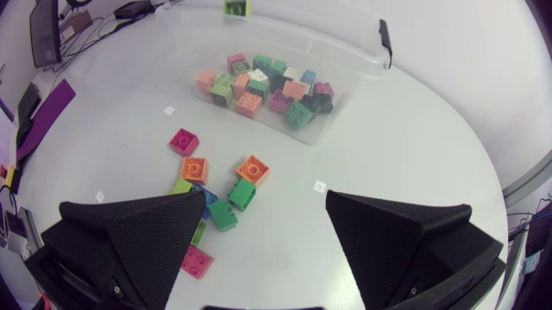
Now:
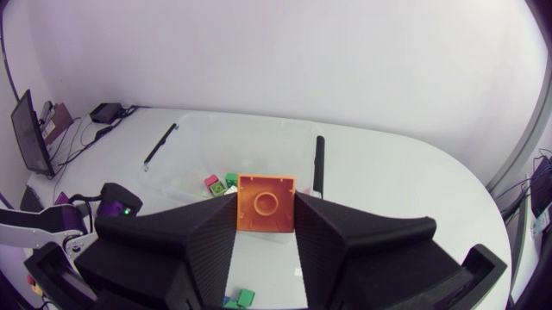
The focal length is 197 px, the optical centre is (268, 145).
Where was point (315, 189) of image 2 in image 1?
[384, 44]
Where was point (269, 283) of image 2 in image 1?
[278, 190]
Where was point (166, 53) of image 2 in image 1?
out of view
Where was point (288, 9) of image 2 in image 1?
out of view
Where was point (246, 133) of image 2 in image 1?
[295, 6]
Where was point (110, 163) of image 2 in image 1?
[124, 46]
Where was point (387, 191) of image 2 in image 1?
[424, 134]
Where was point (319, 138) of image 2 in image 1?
[382, 20]
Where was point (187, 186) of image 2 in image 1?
[207, 54]
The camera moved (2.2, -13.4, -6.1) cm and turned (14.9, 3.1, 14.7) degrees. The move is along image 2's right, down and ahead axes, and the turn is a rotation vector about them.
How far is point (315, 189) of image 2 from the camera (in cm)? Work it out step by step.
Match in image 1: (384, 44)
Lens distortion: too large to triangulate
Depth by eye ≈ 23.4 cm
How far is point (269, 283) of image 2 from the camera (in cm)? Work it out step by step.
Match in image 1: (278, 190)
Lens distortion: too large to triangulate
Depth by eye ≈ 29.4 cm
